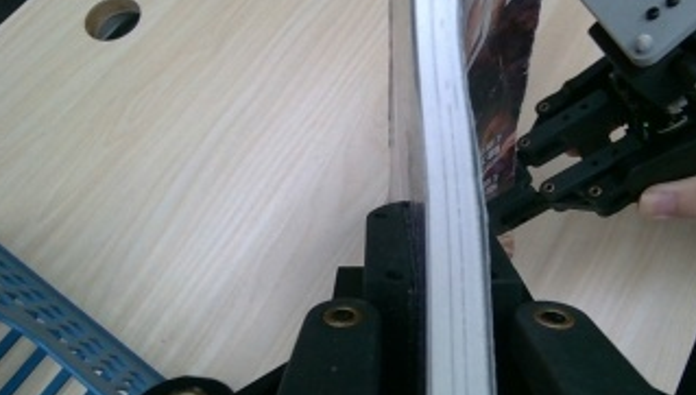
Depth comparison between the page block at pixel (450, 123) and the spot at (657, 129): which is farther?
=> spot at (657, 129)
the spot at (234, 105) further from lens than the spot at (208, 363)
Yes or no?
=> Yes.
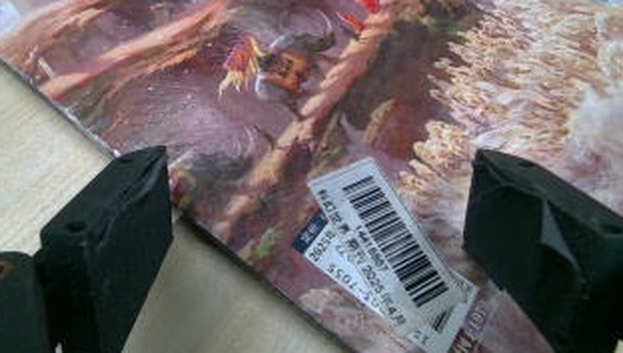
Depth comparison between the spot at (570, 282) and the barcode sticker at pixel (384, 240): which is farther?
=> barcode sticker at pixel (384, 240)
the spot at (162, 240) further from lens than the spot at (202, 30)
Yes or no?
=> No.
